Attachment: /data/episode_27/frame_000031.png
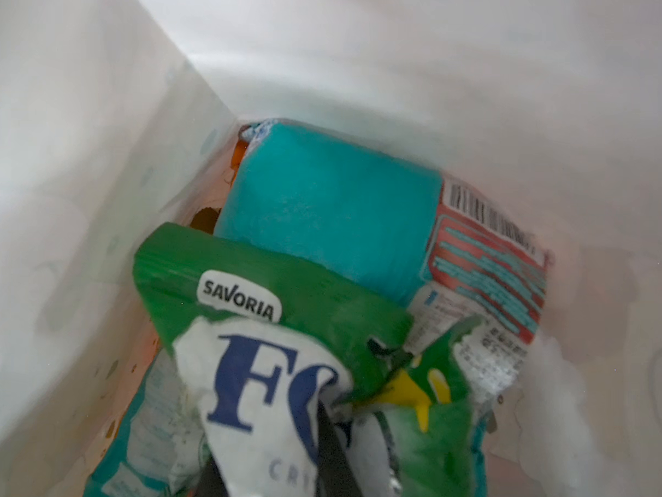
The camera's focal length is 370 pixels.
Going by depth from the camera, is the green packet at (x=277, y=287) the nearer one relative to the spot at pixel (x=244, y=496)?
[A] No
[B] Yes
[A]
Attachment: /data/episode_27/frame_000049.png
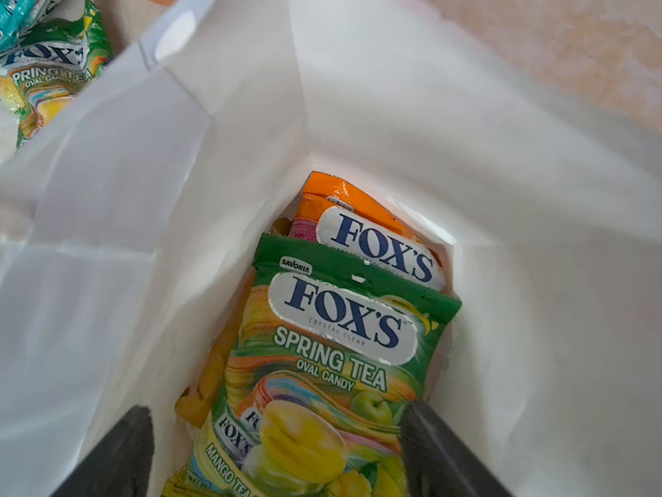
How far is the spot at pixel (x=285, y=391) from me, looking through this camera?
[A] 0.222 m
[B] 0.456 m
[A]
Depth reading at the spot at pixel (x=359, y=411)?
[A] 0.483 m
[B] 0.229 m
[B]
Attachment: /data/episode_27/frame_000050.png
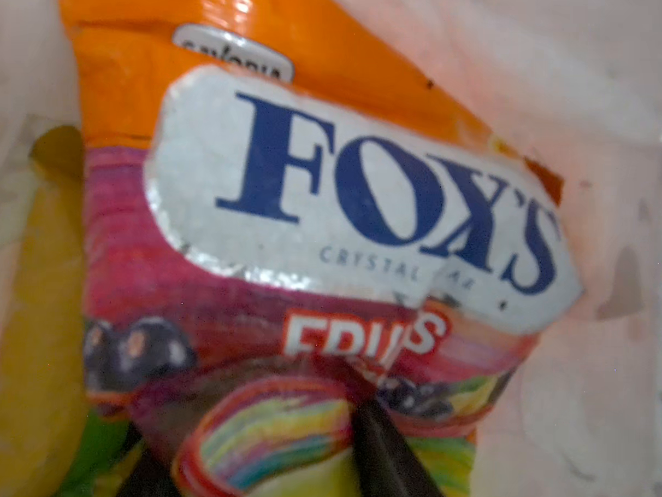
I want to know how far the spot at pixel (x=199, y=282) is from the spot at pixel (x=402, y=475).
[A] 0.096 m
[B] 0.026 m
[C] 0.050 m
[C]
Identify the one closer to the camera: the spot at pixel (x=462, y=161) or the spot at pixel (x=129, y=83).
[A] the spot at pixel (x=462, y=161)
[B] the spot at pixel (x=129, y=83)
[B]
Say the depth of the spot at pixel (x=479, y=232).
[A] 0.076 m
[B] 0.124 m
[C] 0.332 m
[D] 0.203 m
[A]
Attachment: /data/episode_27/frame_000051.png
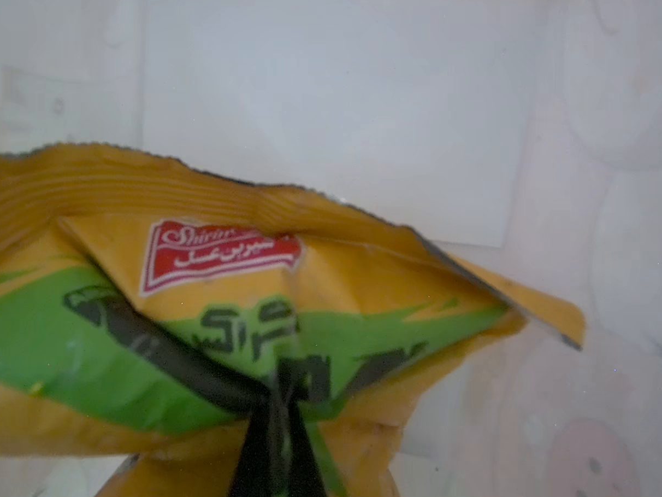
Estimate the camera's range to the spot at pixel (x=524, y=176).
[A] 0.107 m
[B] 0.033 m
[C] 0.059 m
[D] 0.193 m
[A]
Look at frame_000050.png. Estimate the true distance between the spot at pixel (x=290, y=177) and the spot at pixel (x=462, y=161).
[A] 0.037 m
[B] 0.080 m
[A]
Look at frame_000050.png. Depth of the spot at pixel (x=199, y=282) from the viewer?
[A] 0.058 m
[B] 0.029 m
[A]
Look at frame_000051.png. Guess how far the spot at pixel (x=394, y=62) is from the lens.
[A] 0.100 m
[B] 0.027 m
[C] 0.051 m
[A]
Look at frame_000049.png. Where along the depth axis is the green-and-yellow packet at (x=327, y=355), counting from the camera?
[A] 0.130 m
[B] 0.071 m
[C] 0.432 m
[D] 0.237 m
[D]
